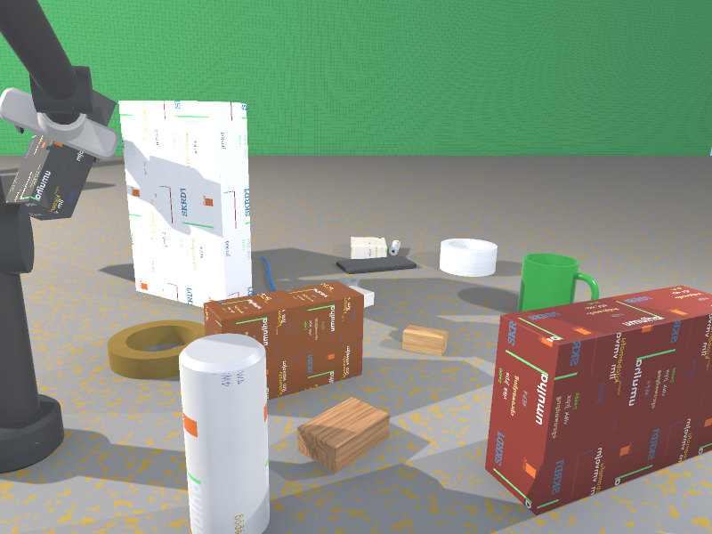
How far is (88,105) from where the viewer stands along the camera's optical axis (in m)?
0.62

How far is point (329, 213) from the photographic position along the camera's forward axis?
1.58 m

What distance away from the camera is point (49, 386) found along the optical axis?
0.56 m

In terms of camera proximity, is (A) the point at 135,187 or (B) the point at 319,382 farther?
(A) the point at 135,187

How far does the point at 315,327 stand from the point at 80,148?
1.528 feet

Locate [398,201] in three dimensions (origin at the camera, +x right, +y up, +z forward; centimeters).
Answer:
(14.4, 22.3, 183.3)

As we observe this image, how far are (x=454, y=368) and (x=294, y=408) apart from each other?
198mm

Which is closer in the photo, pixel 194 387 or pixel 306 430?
pixel 194 387

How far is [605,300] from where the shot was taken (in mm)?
441

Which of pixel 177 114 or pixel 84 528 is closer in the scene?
pixel 84 528

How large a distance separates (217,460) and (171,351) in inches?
11.23

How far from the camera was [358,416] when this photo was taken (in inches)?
18.37

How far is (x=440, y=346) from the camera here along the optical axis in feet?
2.11

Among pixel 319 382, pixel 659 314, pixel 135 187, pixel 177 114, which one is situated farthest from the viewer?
pixel 135 187

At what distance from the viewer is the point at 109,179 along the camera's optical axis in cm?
224.9

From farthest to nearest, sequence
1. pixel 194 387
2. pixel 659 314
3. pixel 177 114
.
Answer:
1. pixel 177 114
2. pixel 659 314
3. pixel 194 387

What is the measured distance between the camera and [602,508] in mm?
398

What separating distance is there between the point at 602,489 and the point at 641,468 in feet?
0.14

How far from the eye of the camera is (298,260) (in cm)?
106.1

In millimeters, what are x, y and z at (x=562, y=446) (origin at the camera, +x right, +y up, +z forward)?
(147, -127, 381)

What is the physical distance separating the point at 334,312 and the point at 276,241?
684mm

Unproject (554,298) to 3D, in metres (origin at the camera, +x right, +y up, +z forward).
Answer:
(0.277, -0.044, 0.750)

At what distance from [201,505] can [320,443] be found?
11.6 cm
